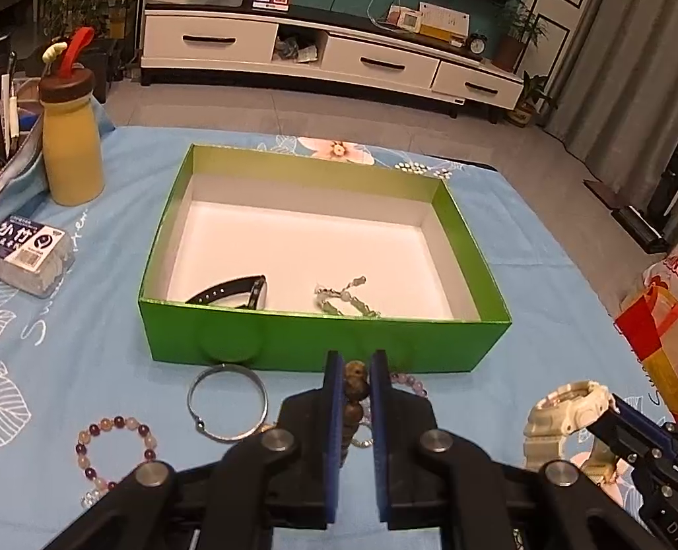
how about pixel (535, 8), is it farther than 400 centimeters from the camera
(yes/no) no
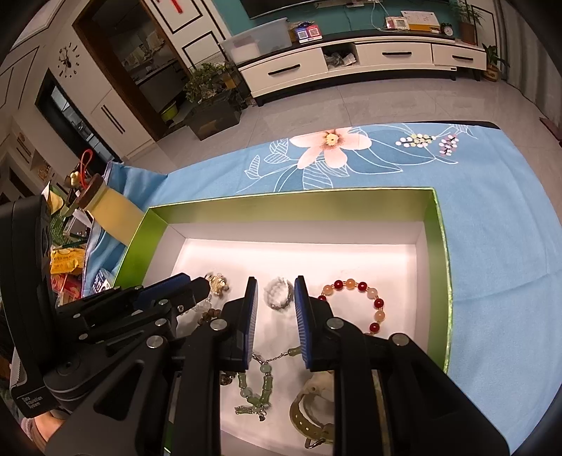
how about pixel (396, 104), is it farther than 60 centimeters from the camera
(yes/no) yes
